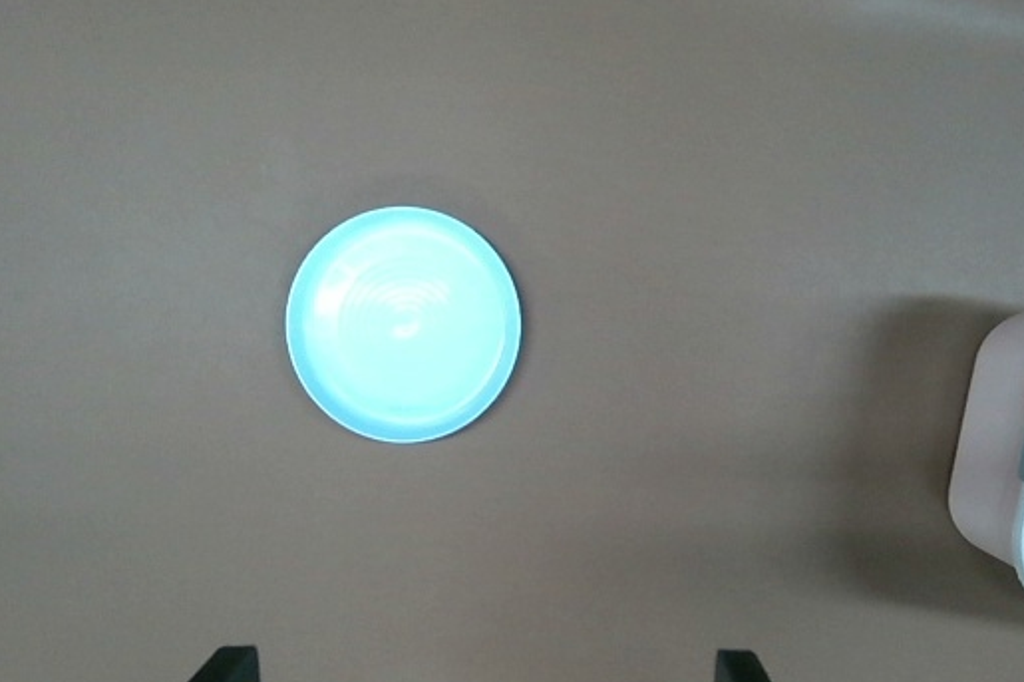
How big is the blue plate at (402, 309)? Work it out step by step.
Real size: about 18.6 cm
Opposite edges: (403, 207), (403, 442)
Apparent size = 442 - 207 = 235 px
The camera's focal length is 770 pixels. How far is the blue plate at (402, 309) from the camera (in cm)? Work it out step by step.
Depth = focal length * real size / apparent size = 770 * 18.6 / 235 = 60.9 cm
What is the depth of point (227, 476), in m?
0.63
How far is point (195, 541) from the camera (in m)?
0.63
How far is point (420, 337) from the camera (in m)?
0.62
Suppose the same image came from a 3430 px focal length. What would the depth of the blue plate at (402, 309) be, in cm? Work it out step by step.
Depth = focal length * real size / apparent size = 3430 * 18.6 / 235 = 271.5 cm
